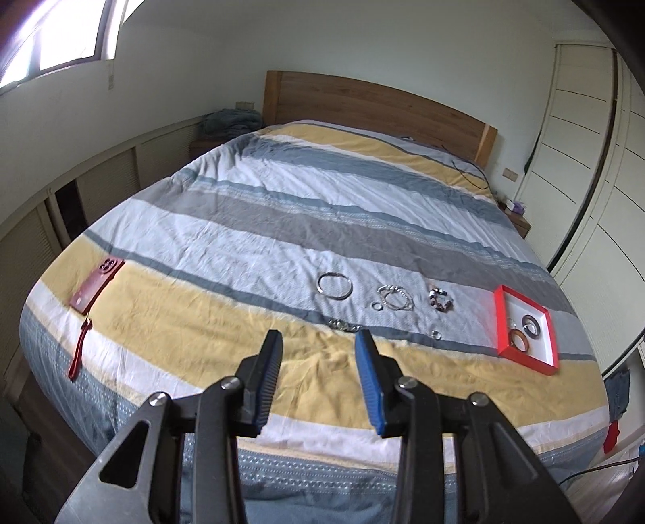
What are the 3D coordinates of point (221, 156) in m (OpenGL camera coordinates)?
(-0.423, 0.495, -0.929)

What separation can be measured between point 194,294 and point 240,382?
0.38 m

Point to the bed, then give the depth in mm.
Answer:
[250, 226], 596 mm

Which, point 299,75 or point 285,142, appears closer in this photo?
point 285,142

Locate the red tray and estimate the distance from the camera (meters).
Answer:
[501,319], 0.458 meters

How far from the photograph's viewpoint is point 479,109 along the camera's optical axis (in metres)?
1.33

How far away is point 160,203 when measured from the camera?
0.60 m

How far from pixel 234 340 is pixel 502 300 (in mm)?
594

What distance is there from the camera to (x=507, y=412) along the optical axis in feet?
1.00

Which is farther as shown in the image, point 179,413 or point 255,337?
point 255,337

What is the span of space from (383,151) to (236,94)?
1326 millimetres

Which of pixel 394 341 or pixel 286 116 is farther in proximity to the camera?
pixel 286 116

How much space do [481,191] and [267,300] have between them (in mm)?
1560

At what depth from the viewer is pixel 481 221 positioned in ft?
3.16

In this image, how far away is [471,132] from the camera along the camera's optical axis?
56.72 inches

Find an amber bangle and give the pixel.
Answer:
(519, 339)

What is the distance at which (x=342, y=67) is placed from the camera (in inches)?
53.60

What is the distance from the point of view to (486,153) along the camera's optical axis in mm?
1490

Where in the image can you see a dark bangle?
(532, 325)

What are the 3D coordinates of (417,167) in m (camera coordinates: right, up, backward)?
(0.597, 0.631, -1.324)

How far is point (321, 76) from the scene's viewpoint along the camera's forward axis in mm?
1412
